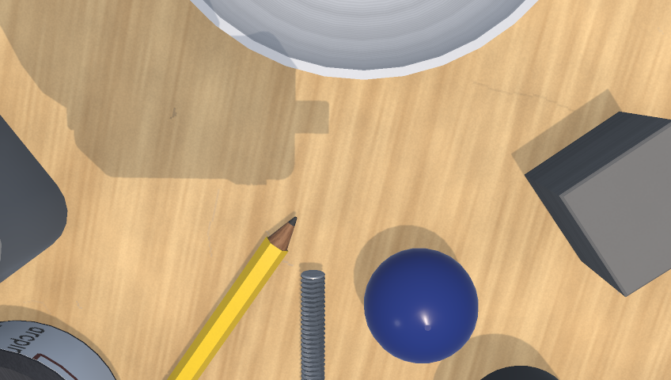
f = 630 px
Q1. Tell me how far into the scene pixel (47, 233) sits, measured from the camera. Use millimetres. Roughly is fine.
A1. 240

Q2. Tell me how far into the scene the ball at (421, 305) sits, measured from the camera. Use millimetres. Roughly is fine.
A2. 217

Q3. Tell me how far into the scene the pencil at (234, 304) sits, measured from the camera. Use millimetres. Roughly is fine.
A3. 252

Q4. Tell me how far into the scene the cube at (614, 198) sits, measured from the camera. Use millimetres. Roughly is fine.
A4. 208

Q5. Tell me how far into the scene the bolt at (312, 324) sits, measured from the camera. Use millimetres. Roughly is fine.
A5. 250

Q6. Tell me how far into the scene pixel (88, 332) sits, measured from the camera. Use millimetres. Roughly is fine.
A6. 265

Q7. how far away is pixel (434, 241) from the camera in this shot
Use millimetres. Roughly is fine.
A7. 256

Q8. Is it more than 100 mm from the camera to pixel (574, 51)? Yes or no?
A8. yes

